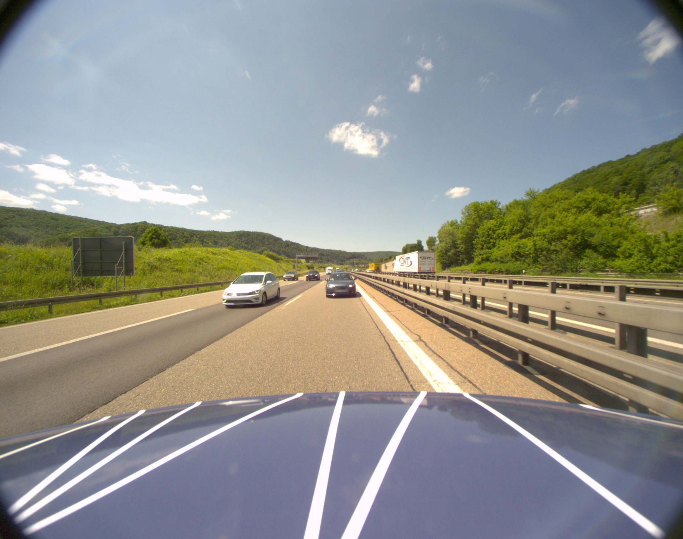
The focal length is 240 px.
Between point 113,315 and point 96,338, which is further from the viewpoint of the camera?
point 113,315

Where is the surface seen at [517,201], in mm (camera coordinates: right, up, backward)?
(29641, 11976, -40695)

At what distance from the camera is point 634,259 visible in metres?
19.3

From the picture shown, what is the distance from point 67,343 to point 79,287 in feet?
41.0

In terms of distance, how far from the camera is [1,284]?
11.4m

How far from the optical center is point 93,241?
1468cm

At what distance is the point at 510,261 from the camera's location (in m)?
33.2

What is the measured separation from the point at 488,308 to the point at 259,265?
169ft

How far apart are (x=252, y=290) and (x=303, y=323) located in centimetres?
423

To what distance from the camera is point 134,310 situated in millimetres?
11704

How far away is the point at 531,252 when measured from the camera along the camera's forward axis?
29358 millimetres

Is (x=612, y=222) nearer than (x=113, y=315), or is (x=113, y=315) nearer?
(x=113, y=315)

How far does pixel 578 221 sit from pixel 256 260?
54.3 meters

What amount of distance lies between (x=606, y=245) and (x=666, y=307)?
25631 mm

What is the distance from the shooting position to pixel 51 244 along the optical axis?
1681cm

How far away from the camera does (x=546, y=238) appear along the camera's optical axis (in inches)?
1081

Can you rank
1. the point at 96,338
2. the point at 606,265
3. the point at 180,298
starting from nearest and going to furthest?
the point at 96,338, the point at 180,298, the point at 606,265

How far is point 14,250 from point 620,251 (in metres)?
43.3

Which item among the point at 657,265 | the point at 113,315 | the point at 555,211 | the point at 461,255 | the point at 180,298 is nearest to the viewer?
the point at 113,315

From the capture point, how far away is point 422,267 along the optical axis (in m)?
32.6

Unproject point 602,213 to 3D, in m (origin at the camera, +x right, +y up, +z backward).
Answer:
(28.15, 6.42, -25.99)

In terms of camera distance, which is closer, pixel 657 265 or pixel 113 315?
pixel 113 315

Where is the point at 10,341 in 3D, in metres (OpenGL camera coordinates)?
(-9.22, -1.91, -6.66)
